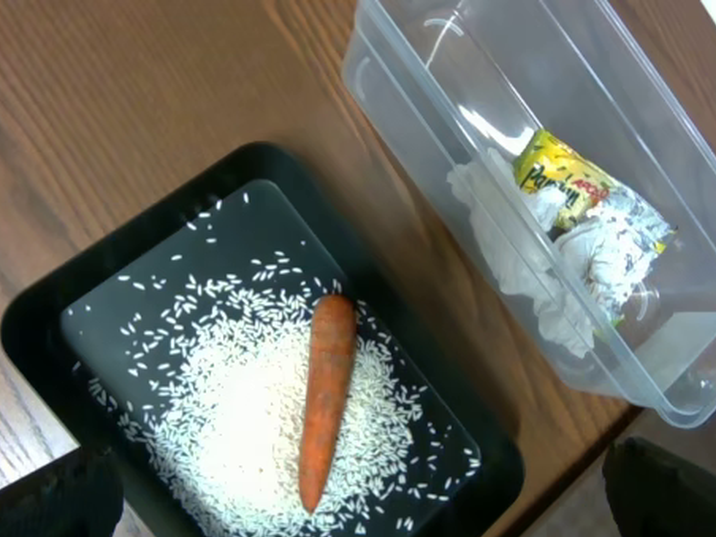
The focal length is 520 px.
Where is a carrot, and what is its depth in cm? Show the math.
Position in the image: (333, 323)
Edges: (317, 505), (337, 295)
Apparent span = √((337 - 317)² + (505 - 295)²) = 211 px
Real span ≈ 12.8 cm
Depth = focal length × real span / apparent span = 520 × 12.8 / 211 = 31.5 cm
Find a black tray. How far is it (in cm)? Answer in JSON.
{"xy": [45, 323], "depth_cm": 29.3}
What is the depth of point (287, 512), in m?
0.317
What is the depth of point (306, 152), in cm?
34.9
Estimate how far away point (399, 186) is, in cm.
36.2
